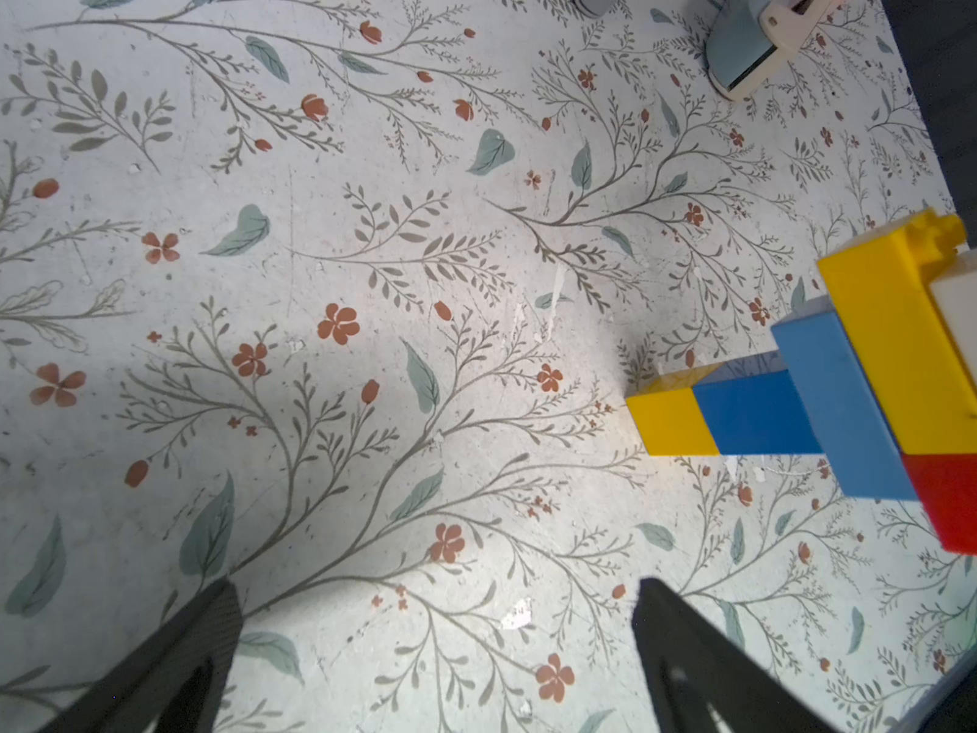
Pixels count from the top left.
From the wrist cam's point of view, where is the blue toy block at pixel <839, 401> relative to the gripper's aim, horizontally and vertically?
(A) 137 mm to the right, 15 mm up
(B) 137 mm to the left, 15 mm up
(A) 137 mm to the right, 15 mm up
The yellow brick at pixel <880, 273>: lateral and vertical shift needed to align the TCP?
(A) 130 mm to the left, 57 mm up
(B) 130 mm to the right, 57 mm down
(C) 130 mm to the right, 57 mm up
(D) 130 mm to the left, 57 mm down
(C) 130 mm to the right, 57 mm up
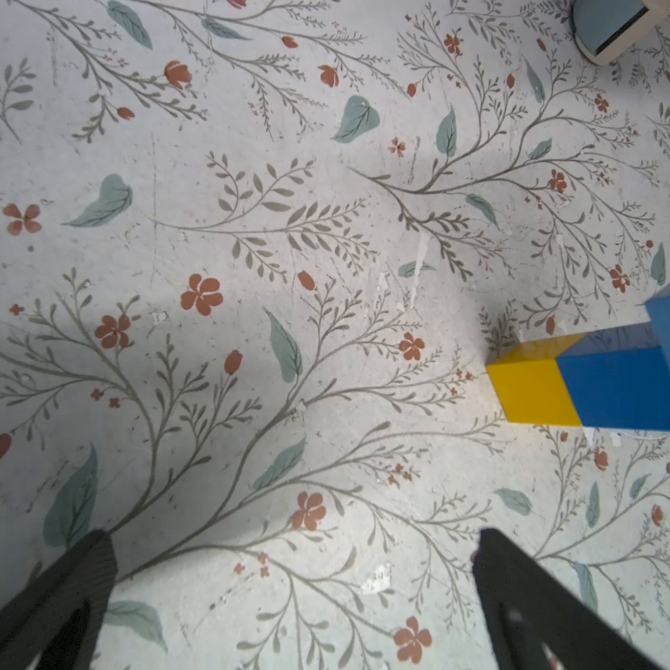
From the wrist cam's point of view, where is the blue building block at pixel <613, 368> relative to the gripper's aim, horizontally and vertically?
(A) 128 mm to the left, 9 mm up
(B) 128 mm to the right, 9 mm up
(B) 128 mm to the right, 9 mm up
